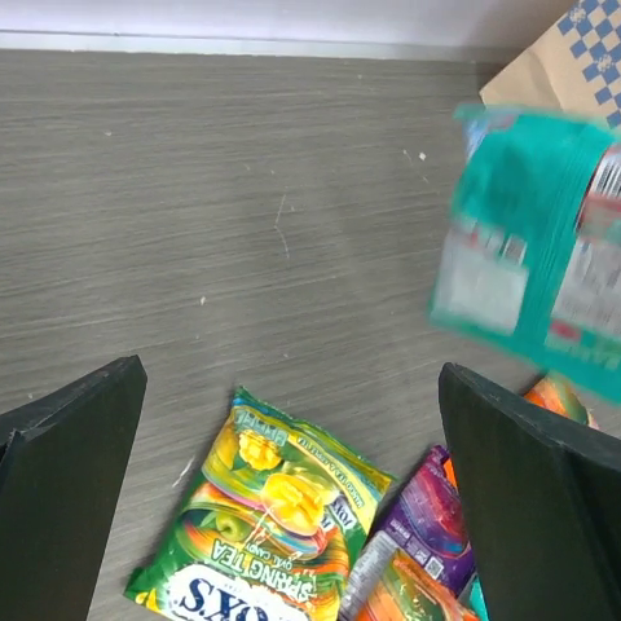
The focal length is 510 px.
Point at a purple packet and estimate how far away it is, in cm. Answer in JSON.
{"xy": [421, 524], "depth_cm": 38.1}
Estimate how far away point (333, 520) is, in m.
0.35
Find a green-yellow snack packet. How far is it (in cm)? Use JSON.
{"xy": [265, 537], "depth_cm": 32.8}
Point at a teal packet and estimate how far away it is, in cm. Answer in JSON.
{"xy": [550, 277], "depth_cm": 26.7}
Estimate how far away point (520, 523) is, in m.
0.10
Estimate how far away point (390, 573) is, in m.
0.35
